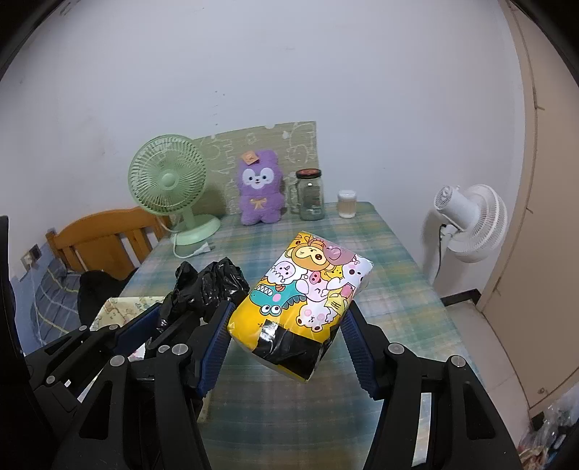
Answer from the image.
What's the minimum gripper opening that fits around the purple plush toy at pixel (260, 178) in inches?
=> Somewhere near 4.7 inches.
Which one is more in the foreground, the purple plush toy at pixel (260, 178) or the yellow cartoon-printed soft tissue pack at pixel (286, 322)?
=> The yellow cartoon-printed soft tissue pack.
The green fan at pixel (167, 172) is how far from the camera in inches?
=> It's about 18.2 inches away.
